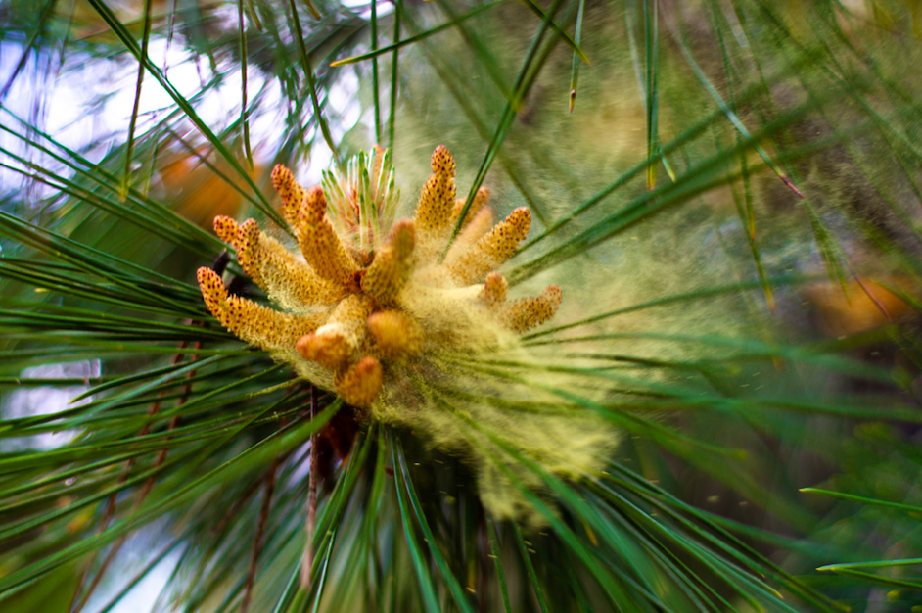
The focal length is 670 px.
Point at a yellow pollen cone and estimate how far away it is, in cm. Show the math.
Pixel: (492, 248)
Endpoints: (455, 278), (530, 213)
Size in the image = √((530 - 455)² + (278 - 213)²) = 99 px
Actual size ≈ 2.2 cm
Depth = focal length · actual size / size in the image = 670 · 2.2 / 99 = 14.9 cm
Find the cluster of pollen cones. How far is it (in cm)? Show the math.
Pixel: (377, 281)
Endpoints: (204, 296), (556, 287)
Size in the image = √((556 - 204)² + (296 - 287)²) = 352 px
Actual size ≈ 7.3 cm
Depth = focal length · actual size / size in the image = 670 · 7.3 / 352 = 13.9 cm
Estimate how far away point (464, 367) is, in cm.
14.0
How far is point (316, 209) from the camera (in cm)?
12.6
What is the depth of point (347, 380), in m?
0.123
